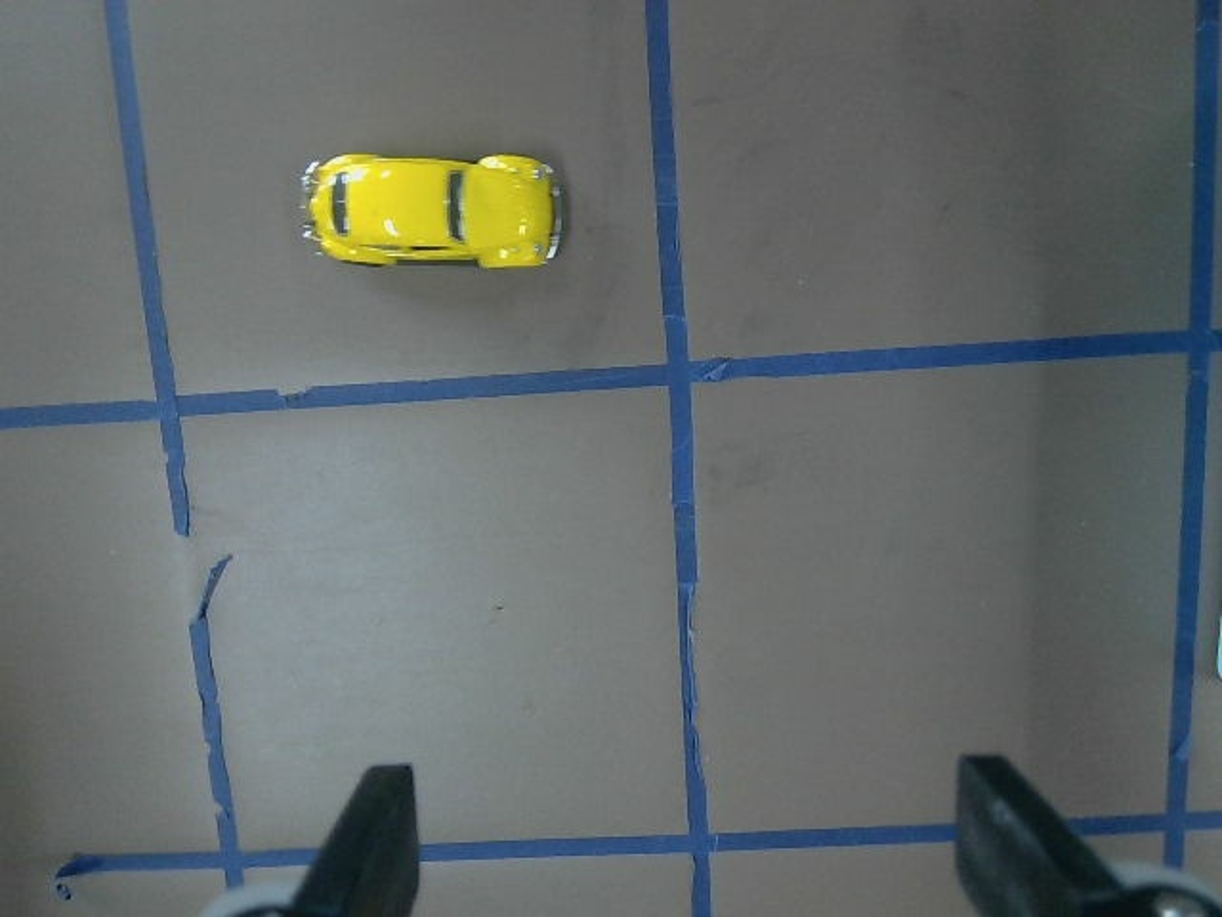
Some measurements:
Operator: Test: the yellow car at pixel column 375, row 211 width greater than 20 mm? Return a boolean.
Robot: True
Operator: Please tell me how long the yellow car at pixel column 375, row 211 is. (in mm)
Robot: 114 mm
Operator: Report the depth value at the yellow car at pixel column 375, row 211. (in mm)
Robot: 380 mm
